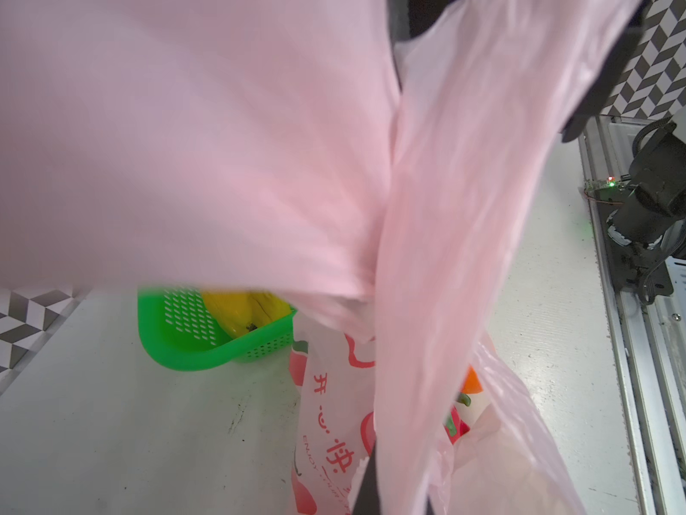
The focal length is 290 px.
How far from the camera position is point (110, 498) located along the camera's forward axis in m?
0.312

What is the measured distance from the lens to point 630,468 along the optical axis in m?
0.237

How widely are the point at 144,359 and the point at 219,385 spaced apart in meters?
0.111

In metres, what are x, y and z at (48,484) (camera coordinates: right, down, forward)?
(-0.304, 0.221, 0.332)

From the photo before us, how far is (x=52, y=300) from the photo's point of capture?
0.459m

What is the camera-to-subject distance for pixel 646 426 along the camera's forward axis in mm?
253

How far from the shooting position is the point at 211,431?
1.082 ft

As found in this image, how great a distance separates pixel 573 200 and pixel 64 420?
2.455ft

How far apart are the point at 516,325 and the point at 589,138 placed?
419 mm

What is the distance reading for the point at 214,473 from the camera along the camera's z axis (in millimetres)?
305

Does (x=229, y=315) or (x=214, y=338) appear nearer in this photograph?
(x=229, y=315)

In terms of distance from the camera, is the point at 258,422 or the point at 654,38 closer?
the point at 258,422

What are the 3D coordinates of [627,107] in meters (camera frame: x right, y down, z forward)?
(0.552, -0.276, 0.507)

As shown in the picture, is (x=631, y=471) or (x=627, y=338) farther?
(x=627, y=338)

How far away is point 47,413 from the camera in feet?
1.242

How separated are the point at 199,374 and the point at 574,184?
0.627 meters

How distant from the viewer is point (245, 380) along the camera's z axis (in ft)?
1.165
